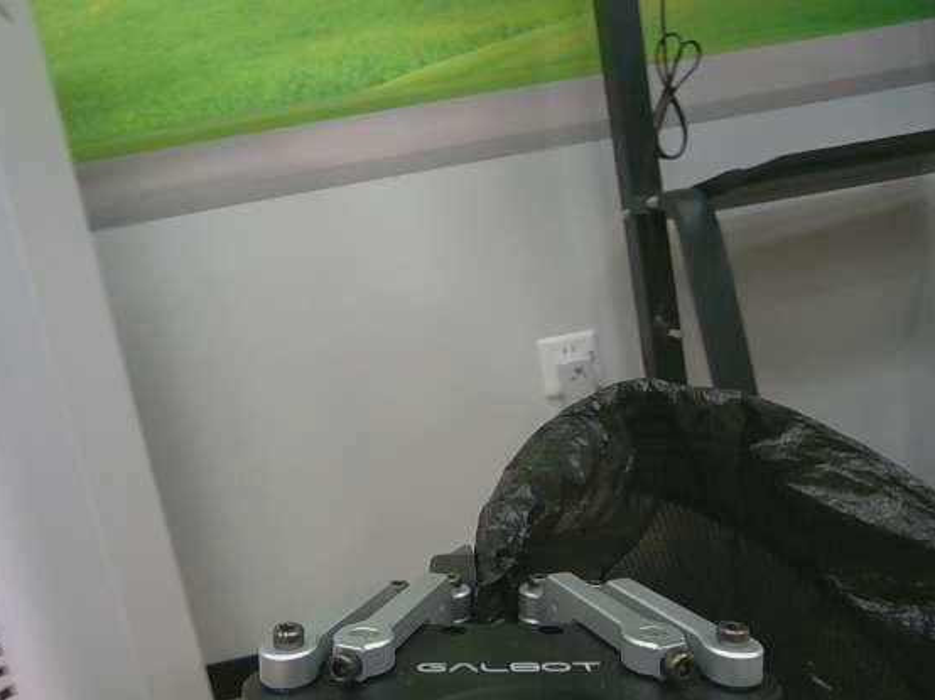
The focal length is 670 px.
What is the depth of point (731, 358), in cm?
68.3
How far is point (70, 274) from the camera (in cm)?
56.3
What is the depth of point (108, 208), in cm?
85.9
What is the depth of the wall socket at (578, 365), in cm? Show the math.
Real span ≈ 8.1 cm
Opposite edges: (542, 372), (599, 362)
Span in pixels = √((599 - 542)² + (372 - 362)²) = 58 px
Distance = focal length · real span / span in pixels = 670 · 8.1 / 58 = 93.6 cm
